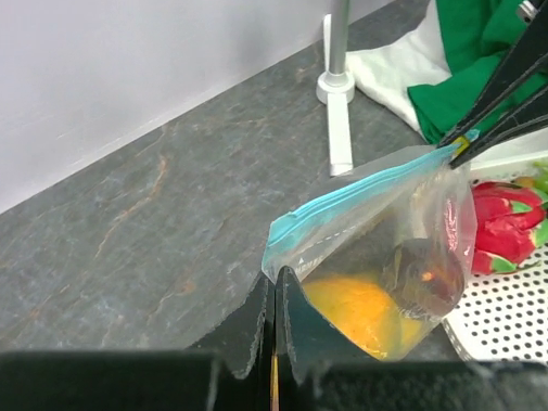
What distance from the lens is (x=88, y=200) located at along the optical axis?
589 millimetres

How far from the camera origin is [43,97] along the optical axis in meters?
0.549

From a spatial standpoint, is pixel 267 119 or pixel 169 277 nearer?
pixel 169 277

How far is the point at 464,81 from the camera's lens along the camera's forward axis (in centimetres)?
58.4

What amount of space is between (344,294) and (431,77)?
21.58 inches

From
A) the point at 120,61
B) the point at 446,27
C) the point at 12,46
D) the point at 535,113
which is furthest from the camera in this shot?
the point at 446,27

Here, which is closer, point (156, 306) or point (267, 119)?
point (156, 306)

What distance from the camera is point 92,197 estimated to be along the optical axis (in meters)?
0.591

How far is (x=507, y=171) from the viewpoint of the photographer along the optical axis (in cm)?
46.5

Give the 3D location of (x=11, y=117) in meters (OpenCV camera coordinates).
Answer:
(-0.330, -0.110, 0.540)

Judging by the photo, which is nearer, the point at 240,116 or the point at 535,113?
the point at 535,113

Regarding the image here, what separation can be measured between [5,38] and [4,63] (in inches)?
1.15

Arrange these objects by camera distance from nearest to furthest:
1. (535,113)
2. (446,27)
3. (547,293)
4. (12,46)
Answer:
(535,113)
(547,293)
(12,46)
(446,27)

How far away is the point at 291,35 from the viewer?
29.20 inches

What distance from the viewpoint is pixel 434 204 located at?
0.836 ft

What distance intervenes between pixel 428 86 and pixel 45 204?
567mm

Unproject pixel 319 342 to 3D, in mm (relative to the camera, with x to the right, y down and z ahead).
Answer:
(9, 28, 85)

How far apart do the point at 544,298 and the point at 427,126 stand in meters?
0.268

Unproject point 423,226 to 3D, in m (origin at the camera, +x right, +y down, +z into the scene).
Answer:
(0.089, 0.012, 0.251)

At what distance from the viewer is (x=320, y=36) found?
0.768 meters

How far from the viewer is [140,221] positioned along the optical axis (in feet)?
1.836

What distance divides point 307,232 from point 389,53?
2.100 ft

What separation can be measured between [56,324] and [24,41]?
12.95 inches
